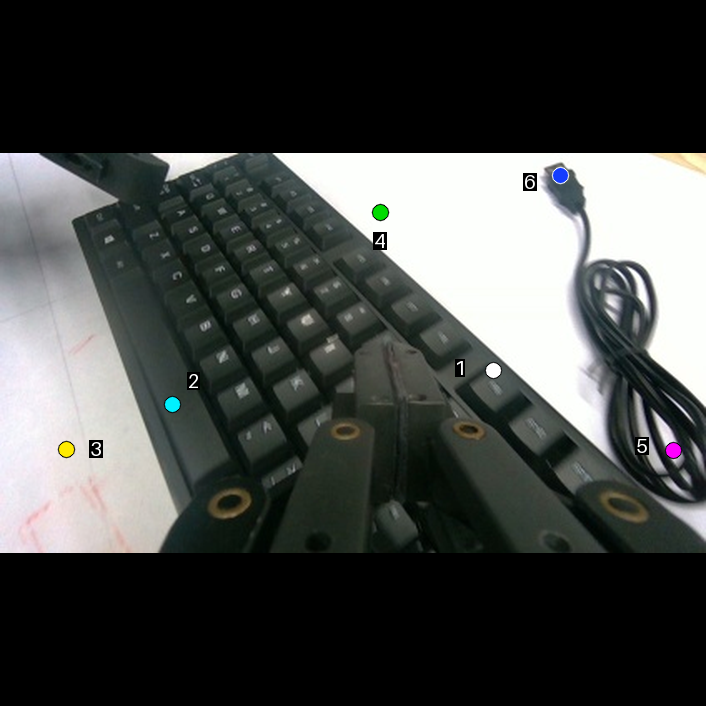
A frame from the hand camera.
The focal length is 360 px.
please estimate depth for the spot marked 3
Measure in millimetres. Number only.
148
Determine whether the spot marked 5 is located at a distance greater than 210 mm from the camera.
No.
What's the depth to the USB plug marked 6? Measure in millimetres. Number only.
232
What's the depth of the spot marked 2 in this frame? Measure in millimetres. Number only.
138
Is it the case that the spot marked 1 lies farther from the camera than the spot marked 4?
No.
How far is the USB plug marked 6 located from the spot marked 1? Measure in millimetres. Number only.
174
